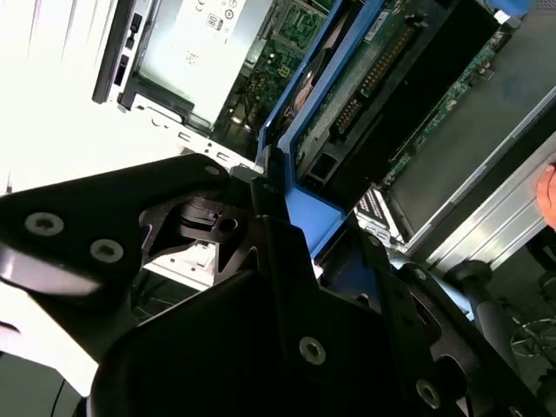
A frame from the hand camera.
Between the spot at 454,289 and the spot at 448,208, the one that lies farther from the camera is the spot at 454,289.
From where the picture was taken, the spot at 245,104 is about 17 in away.
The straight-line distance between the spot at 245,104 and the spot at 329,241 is 13 in.
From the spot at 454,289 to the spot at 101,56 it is 24 in.
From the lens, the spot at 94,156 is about 20 in away.
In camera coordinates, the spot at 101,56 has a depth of 11 in.
